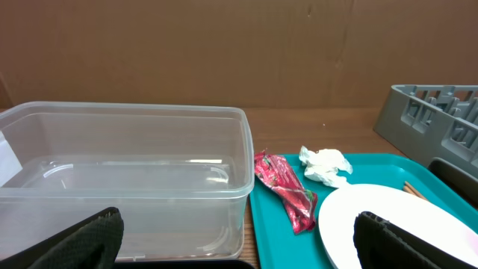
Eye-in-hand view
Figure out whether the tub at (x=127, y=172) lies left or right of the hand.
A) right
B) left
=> B) left
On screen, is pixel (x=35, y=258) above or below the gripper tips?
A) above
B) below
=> B) below
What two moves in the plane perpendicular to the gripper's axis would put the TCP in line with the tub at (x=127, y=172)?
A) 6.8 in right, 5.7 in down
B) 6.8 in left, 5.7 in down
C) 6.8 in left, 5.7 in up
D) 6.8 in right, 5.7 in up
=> B) 6.8 in left, 5.7 in down
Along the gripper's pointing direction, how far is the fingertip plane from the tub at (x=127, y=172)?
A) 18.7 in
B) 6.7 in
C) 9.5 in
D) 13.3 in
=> C) 9.5 in
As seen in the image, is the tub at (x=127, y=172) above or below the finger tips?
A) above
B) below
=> A) above
